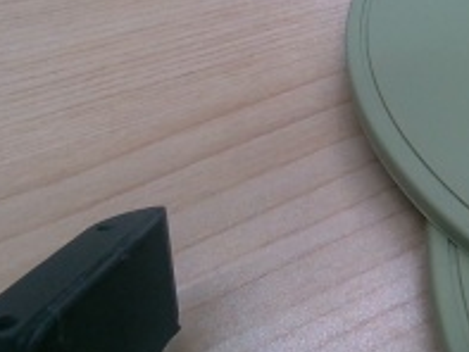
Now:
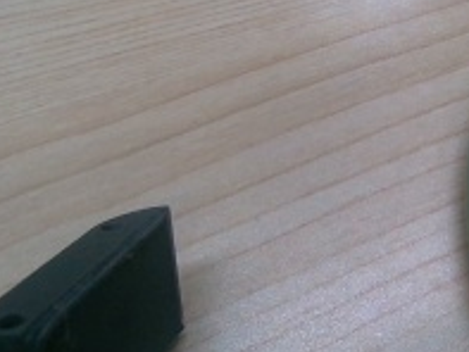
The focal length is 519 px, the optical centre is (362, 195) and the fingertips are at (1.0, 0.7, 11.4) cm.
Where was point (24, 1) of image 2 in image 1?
out of view
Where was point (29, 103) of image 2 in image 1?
out of view
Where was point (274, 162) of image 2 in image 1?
[236, 211]
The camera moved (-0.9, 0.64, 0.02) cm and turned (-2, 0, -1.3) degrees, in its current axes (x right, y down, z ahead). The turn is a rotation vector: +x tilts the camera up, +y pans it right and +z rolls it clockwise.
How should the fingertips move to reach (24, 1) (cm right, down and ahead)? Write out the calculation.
Match in image 1: out of view, so can't triangulate
Estimated depth ≈ 13.7 cm
Right of the camera = (x − centre x) × depth / focal length = (24 − 362) × 13.7 / 519 = -8.9 cm
Down from the camera = (y − centre y) × depth / focal length = (1 − 195) × 13.7 / 519 = -5.1 cm
From the fingertips = (right, down, depth) − fingertips = (-8.9, -5.1, 13.7) − (1.0, 0.7, 11.4) = (-9.9, -5.8, 2.3) cm
If I closed now, would that point be between the fingertips? no
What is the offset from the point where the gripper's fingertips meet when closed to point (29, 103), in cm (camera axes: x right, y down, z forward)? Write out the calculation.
Match in image 1: out of view, so can't triangulate
Estimated depth ≈ 12.1 cm
Right of the camera = (x − centre x) × depth / focal length = (29 − 362) × 12.1 / 519 = -7.8 cm
Down from the camera = (y − centre y) × depth / focal length = (103 − 195) × 12.1 / 519 = -2.1 cm
From the fingertips = (right, down, depth) − fingertips = (-7.8, -2.1, 12.1) − (1.0, 0.7, 11.4) = (-8.8, -2.8, 0.7) cm
If I closed now, would that point be between the fingertips? no
